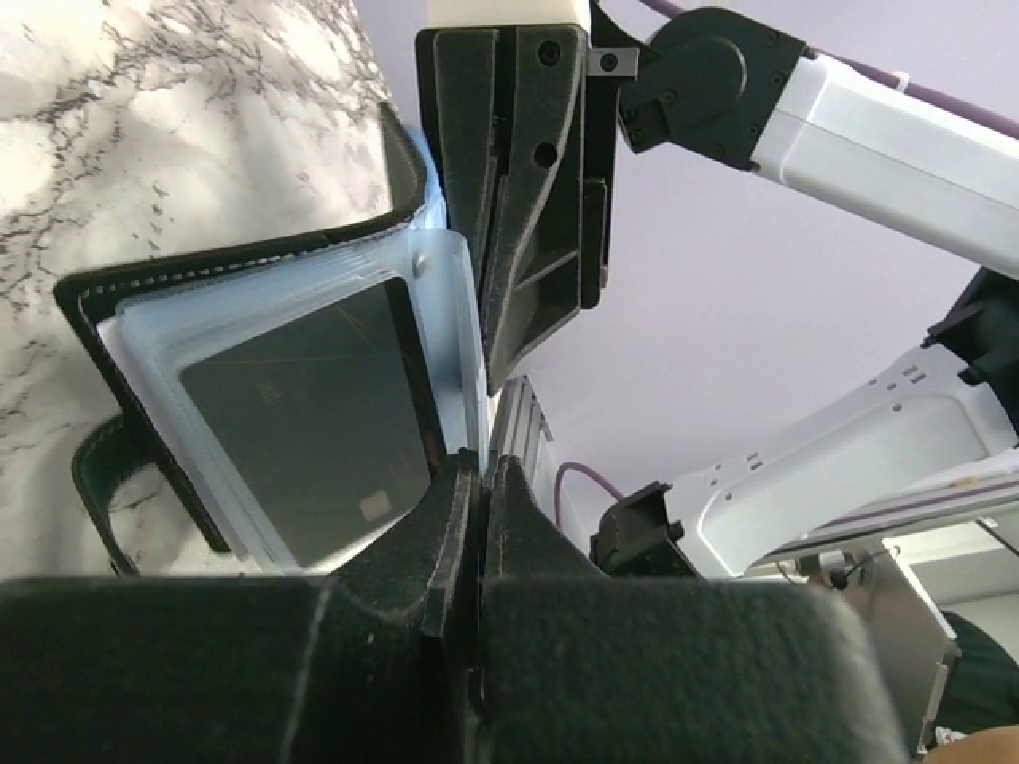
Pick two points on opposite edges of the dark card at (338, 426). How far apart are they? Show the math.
Physical size: about 5.2 cm
Opposite edges: (239, 470), (430, 387)
Size in pixels = sqrt((430 - 239)^2 + (470 - 387)^2) = 208 px
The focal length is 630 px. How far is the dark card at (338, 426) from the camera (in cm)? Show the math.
Depth = focal length * physical size / size in pixels = 630 * 5.2 / 208 = 15.8 cm
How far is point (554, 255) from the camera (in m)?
0.231
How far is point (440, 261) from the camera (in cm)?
15.3
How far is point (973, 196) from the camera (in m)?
0.289
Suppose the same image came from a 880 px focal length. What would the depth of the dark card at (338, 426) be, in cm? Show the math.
Depth = focal length * physical size / size in pixels = 880 * 5.2 / 208 = 22.0 cm
